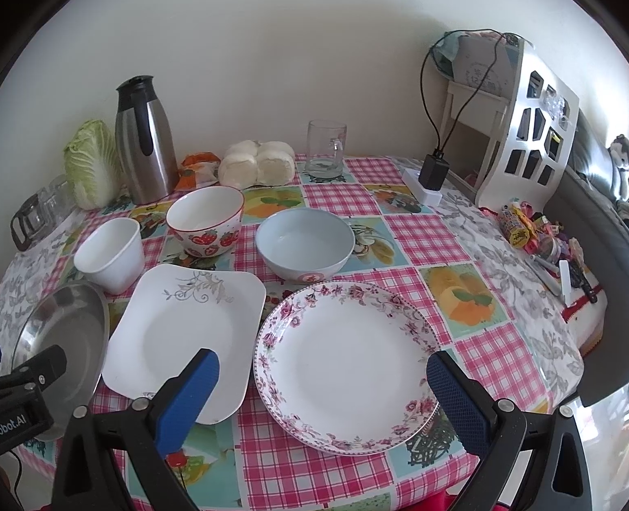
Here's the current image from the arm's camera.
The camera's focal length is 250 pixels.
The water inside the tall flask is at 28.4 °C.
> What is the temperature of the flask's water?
28.4 °C
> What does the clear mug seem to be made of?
Glass
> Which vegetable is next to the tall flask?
Cabbage
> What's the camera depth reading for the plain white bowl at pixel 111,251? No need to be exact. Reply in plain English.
Maybe 31 centimetres.
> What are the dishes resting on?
A table with a patterned tablecloth
